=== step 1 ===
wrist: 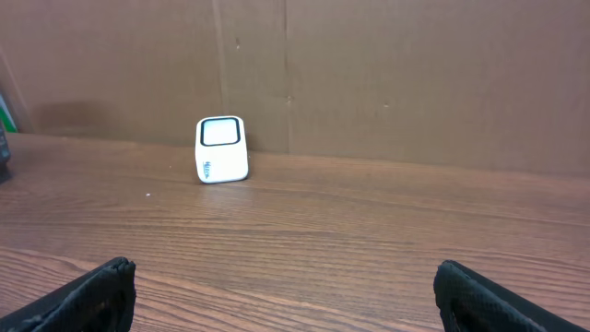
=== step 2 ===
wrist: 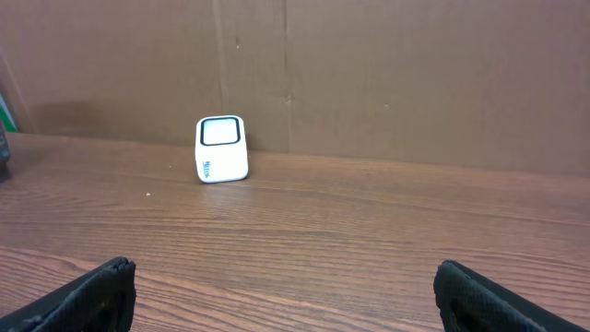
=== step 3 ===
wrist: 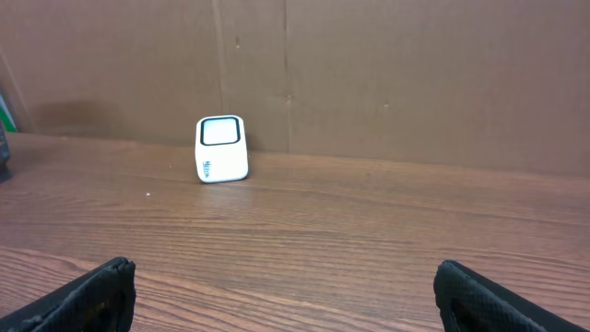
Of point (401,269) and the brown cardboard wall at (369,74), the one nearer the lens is point (401,269).
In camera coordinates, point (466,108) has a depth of 53.5 cm.
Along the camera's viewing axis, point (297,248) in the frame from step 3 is 37.8 cm out.
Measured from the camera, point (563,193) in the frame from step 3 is 48.4 cm away.
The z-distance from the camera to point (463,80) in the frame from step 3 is 51.9 cm.
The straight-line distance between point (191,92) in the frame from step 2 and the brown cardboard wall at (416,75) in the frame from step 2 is 46.3 cm.
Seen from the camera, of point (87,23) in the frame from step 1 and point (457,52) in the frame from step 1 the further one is point (87,23) in the frame from step 1.
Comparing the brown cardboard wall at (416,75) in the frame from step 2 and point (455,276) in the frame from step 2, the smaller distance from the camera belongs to point (455,276) in the frame from step 2.
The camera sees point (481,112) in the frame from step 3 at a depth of 53.3 cm.
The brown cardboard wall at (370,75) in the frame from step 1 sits 55.4 cm from the camera.
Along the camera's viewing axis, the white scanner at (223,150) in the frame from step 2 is 52.2 cm out.
